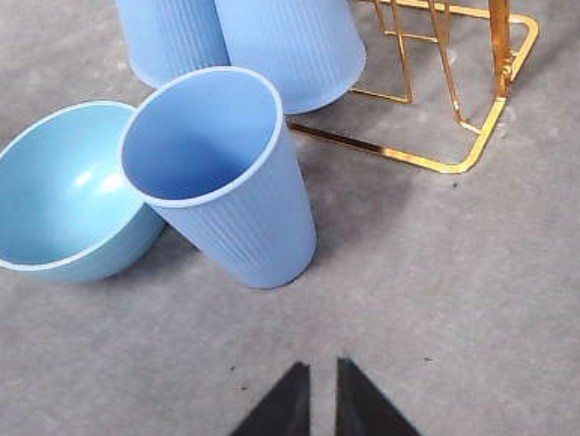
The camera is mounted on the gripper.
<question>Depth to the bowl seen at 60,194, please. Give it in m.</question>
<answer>0.448 m</answer>
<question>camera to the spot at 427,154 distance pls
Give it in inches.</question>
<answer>15.9 in</answer>
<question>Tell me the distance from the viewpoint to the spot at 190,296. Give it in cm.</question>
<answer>40.2 cm</answer>
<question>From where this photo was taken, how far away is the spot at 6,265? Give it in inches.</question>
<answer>14.9 in</answer>
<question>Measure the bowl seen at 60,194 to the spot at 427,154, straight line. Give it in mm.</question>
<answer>237 mm</answer>
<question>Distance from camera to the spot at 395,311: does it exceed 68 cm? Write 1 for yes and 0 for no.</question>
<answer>0</answer>
